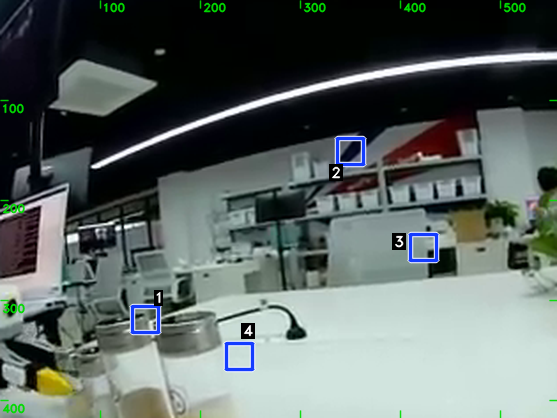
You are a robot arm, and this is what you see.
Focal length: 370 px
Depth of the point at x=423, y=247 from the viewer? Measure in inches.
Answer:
55.6 inches.
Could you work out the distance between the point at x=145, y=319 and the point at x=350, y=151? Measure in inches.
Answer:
209.5 inches.
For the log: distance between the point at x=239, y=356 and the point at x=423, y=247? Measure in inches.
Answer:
42.0 inches.
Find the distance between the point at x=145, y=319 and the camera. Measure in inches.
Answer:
12.9 inches.
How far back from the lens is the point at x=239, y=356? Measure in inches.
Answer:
22.4 inches.
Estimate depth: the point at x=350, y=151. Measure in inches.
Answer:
213.7 inches.
